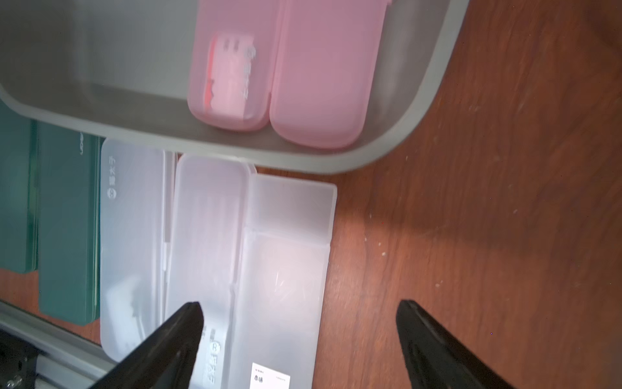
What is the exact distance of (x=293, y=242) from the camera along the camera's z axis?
191 mm

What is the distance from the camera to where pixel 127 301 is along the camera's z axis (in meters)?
0.217

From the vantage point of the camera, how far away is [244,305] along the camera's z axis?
20.3 centimetres

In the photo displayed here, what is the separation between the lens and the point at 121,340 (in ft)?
0.723

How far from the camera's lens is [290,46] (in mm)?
160

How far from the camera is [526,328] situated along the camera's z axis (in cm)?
16.3

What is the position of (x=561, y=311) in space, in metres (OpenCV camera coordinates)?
(0.188, 0.080, 0.158)

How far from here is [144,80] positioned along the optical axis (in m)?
0.209

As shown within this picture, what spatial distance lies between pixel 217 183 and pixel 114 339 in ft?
0.613

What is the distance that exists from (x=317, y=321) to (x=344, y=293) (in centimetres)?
3.4

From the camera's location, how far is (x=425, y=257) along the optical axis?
17.3 centimetres

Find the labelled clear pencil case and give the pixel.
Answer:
(286,269)

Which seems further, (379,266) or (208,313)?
(208,313)

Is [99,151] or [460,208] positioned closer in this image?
[460,208]

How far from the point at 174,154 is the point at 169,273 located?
0.110m

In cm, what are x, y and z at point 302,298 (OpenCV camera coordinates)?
(-0.1, 8.6, 19.1)

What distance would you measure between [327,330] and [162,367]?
0.148 m
